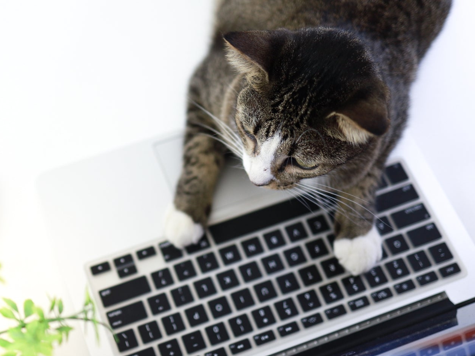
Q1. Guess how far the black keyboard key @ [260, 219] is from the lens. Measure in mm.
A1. 481

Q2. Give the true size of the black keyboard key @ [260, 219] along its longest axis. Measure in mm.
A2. 86

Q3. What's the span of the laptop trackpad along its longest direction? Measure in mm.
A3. 107

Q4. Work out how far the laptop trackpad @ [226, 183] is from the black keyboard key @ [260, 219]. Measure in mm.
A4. 45

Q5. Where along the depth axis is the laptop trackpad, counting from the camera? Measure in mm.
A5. 506

